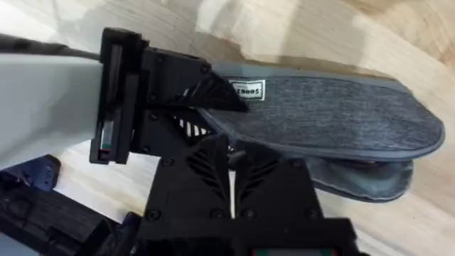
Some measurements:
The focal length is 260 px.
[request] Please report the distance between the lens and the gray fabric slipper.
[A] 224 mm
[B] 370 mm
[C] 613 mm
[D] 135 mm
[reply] A
